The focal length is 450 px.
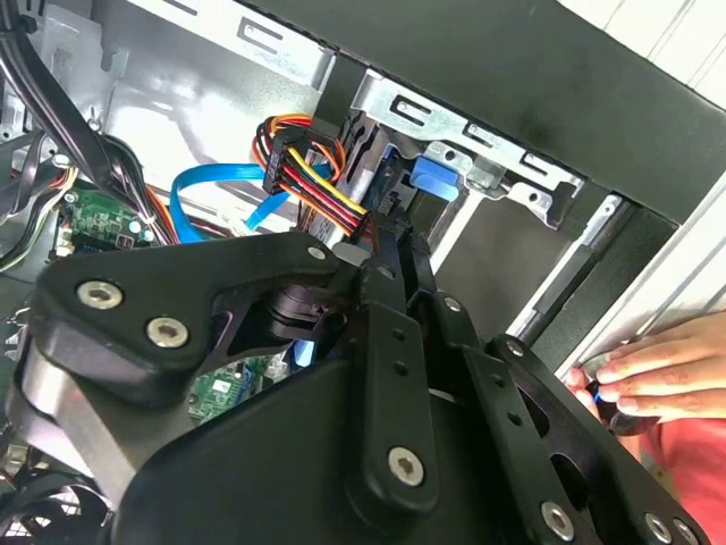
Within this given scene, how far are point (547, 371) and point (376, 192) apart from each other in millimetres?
87

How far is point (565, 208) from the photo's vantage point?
0.514ft

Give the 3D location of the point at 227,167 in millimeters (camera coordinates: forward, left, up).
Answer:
(187, 56, 42)

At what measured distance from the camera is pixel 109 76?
8.73 inches

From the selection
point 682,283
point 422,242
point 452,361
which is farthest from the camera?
point 682,283

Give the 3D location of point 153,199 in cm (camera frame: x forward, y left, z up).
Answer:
(24.6, 11.4, 3.8)

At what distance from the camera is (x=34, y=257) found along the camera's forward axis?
0.321m

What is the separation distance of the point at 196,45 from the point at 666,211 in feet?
0.866

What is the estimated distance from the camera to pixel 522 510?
66 mm

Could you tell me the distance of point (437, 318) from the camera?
0.389ft

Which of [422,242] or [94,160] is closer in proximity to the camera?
[422,242]

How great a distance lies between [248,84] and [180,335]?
0.252m

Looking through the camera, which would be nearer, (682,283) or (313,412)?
(313,412)

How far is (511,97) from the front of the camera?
0.131 meters

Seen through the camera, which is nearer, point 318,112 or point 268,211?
point 318,112

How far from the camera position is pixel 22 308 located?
310 mm

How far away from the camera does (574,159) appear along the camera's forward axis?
0.464ft

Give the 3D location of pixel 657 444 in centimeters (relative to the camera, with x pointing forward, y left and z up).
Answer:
(64.5, -43.0, -25.5)

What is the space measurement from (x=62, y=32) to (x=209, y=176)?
0.113 metres

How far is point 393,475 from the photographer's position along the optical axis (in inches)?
2.49

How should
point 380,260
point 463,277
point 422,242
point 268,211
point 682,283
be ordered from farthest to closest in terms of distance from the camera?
point 682,283 → point 463,277 → point 268,211 → point 422,242 → point 380,260

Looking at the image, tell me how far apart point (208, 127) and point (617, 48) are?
0.804 ft
